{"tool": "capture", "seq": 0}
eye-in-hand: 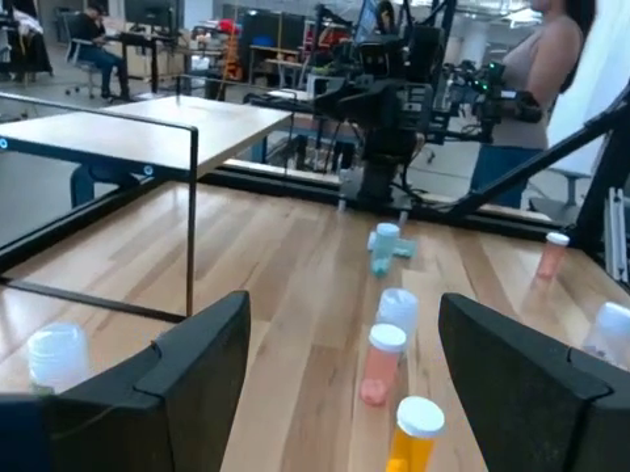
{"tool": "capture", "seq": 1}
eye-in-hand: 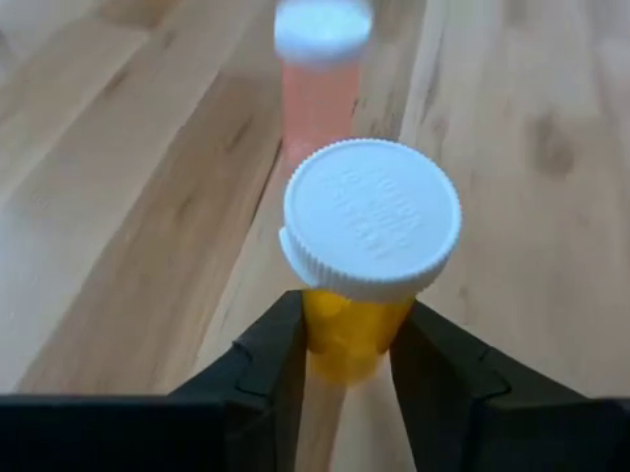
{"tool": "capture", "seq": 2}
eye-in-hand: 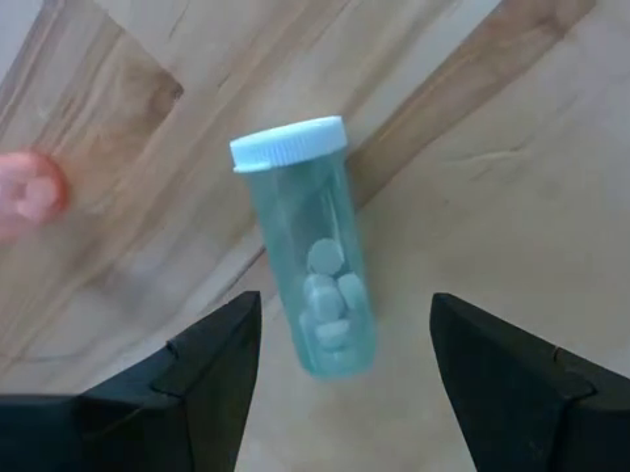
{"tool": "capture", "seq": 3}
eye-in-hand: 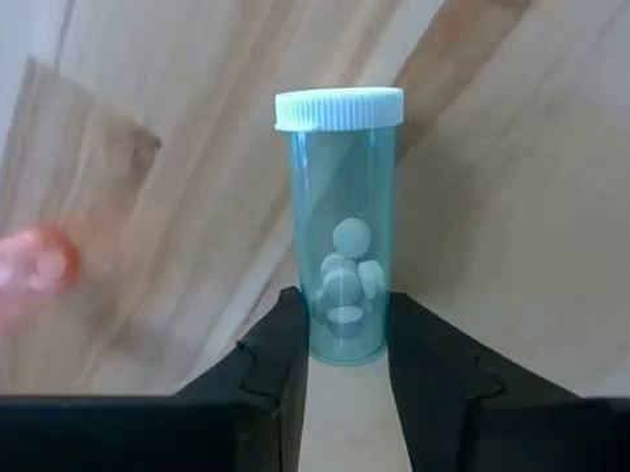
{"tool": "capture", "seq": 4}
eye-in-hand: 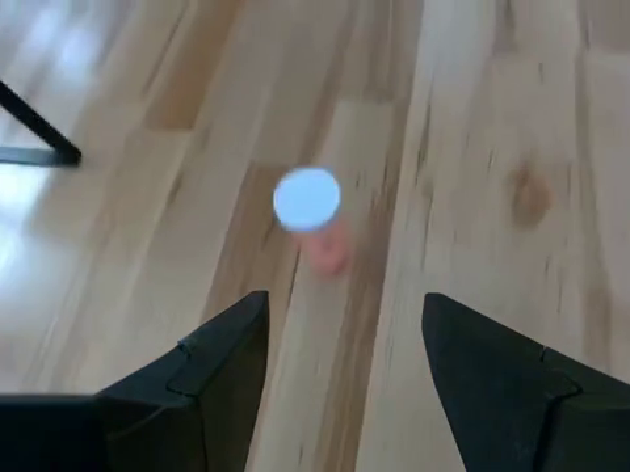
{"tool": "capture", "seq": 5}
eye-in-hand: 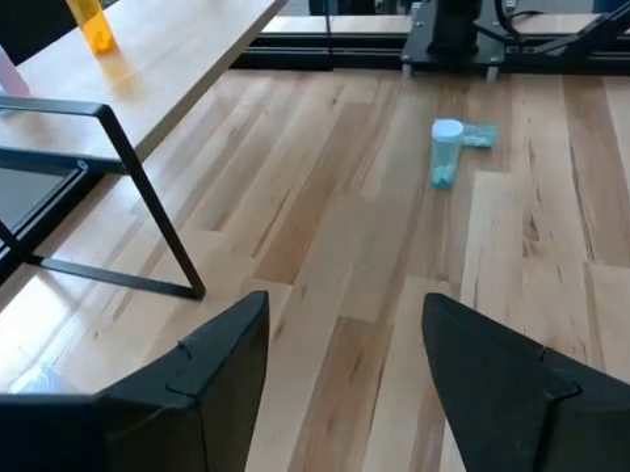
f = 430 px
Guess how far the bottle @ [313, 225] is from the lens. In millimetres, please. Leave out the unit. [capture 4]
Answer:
159
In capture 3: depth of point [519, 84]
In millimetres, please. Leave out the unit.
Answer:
98
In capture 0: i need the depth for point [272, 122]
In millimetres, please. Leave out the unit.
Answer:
602
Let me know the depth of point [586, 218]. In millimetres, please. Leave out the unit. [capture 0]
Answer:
702
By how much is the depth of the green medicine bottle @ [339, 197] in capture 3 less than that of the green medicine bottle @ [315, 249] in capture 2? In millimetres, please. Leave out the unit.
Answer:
24
